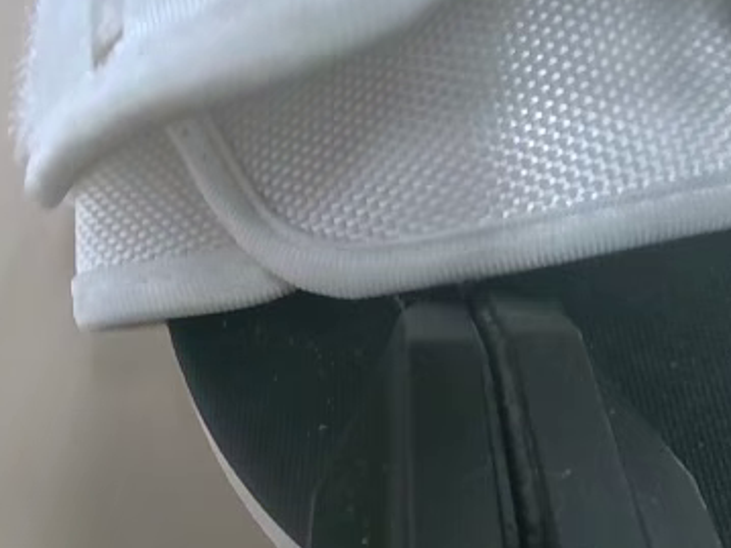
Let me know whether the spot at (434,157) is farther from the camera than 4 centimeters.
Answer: Yes.
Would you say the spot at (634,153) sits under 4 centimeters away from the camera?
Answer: No.
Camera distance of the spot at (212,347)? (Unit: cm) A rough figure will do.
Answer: 11 centimeters.
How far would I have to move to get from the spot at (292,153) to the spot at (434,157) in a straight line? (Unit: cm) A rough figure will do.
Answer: 2 centimeters.
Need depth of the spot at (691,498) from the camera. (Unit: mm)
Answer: 61 millimeters.
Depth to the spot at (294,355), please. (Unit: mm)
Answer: 107 millimeters.
